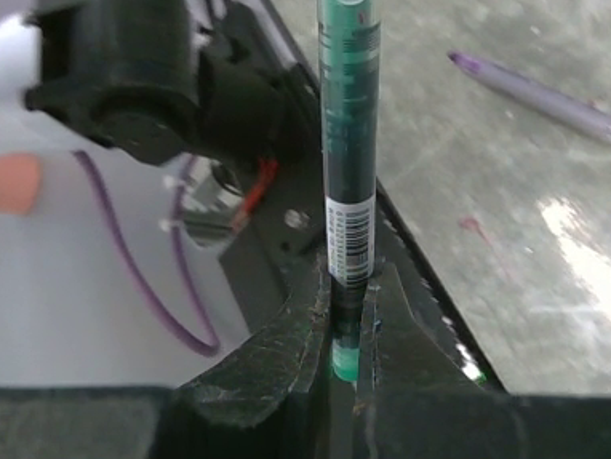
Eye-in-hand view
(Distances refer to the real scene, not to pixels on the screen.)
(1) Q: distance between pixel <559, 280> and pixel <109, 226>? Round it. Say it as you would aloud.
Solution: thirty-eight centimetres
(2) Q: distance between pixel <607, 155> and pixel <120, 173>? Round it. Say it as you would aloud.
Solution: forty centimetres
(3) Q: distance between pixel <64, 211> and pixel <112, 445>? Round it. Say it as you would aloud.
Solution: sixty-one centimetres
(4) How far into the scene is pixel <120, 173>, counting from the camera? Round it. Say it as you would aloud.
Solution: fifty-five centimetres
